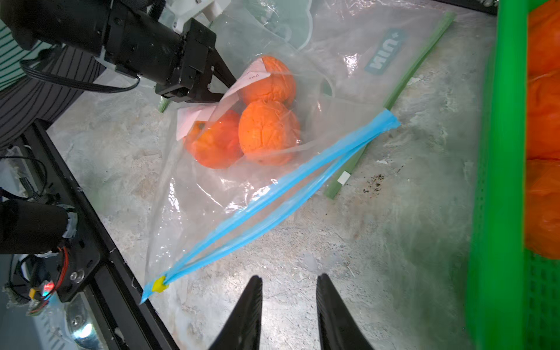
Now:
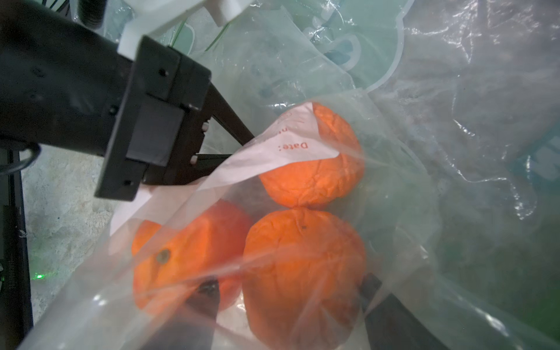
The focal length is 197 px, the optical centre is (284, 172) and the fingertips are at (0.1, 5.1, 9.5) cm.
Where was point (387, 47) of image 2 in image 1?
[304, 27]
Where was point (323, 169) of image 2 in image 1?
[275, 81]
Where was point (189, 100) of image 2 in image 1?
[209, 45]
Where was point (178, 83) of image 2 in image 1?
[205, 37]
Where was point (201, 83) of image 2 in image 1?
[213, 39]
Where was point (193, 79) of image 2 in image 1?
[210, 35]
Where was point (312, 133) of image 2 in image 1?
[262, 70]
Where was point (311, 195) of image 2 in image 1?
[272, 97]
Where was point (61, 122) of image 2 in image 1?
[158, 57]
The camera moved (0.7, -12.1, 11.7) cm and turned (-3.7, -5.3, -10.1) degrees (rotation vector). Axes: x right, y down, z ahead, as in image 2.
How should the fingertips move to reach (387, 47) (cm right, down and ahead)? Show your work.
Match in image 1: (304, 27)
Lens distortion: small, but non-square pixels can throw off triangulation
Depth ≈ 17.8 cm
Right of the camera ≈ 9.2 cm
Down from the camera ≈ -10.6 cm
From the fingertips = (right, down, depth) - fingertips = (9.2, -10.6, 17.8) - (0.1, 5.1, 9.5) = (9.1, -15.7, 8.3) cm
Would the fingertips close on that exact spot? no
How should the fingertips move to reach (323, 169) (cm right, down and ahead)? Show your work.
Match in image 1: (275, 81)
Lens distortion: small, but non-square pixels can throw off triangulation
Depth ≈ 10.4 cm
Right of the camera = (x - centre x) × depth / focal length = (323 - 284) × 10.4 / 197 = 2.1 cm
Down from the camera = (y - centre y) × depth / focal length = (169 - 172) × 10.4 / 197 = -0.2 cm
From the fingertips = (right, down, depth) - fingertips = (2.1, -0.2, 10.4) - (0.1, 5.1, 9.5) = (2.0, -5.3, 0.9) cm
Would the fingertips close on that exact spot? no
